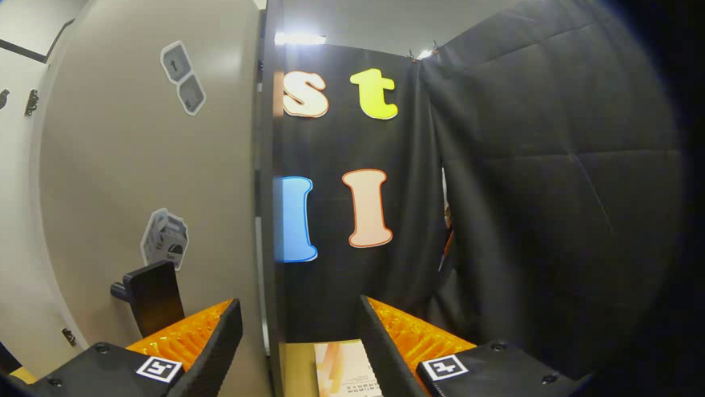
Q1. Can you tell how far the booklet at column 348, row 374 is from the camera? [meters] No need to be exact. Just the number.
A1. 0.50

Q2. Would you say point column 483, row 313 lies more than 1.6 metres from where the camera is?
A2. No

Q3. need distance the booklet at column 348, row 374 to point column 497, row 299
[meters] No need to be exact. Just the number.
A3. 0.51

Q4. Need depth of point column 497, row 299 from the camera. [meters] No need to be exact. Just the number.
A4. 0.66

